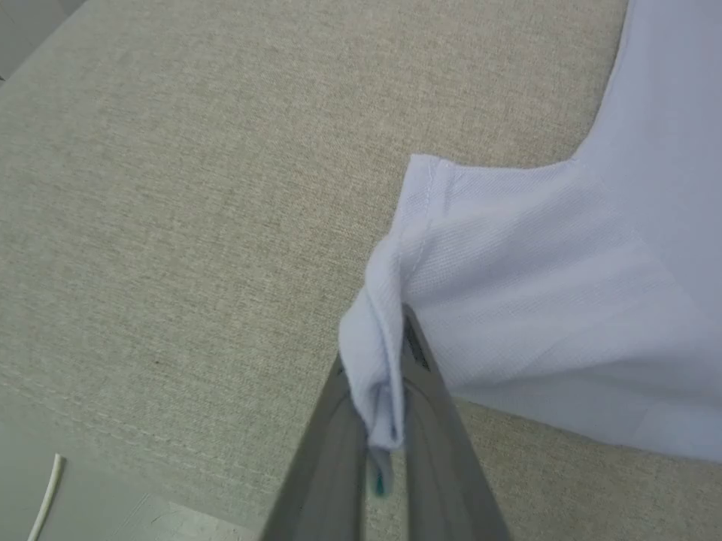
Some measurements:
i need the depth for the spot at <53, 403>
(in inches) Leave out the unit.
5.4
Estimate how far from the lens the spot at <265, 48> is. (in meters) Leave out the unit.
0.177
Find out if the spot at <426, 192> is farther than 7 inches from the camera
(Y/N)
N.
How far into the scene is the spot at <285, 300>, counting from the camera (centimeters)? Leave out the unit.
14.0
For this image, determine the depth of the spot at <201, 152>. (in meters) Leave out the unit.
0.159
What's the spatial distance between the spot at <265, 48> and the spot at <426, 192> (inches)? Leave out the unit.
4.4
